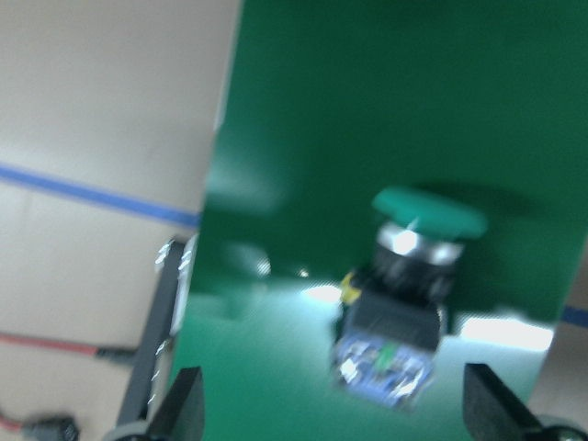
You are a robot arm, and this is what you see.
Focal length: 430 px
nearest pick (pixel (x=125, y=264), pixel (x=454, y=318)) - Pixel (x=454, y=318).
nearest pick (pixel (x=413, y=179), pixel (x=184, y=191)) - Pixel (x=413, y=179).
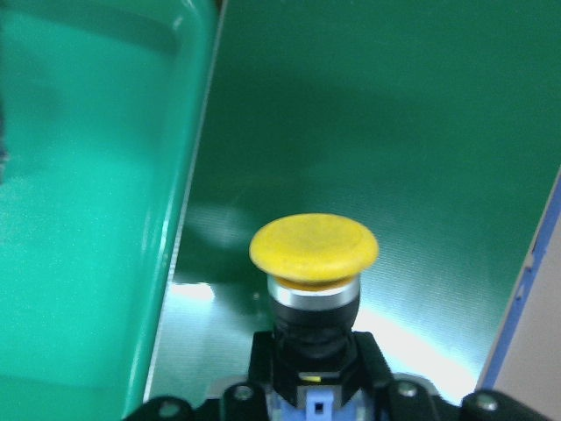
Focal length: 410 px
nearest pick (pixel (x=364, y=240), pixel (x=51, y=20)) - Pixel (x=364, y=240).
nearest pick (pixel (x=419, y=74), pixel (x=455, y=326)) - Pixel (x=419, y=74).
